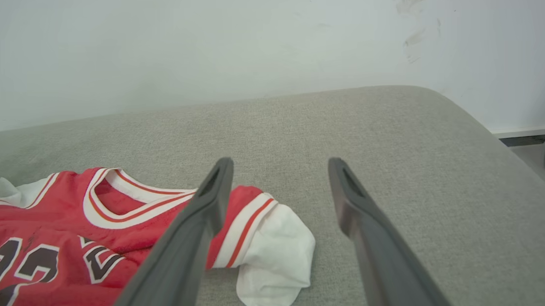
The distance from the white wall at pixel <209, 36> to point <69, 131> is 330mm.
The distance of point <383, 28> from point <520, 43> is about 361mm.
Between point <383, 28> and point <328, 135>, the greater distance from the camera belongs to point <383, 28>.
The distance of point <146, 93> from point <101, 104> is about 133mm.
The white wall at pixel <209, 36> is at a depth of 524mm.
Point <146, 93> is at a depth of 613mm.
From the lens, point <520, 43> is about 537mm away.
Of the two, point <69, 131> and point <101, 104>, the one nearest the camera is point <69, 131>.
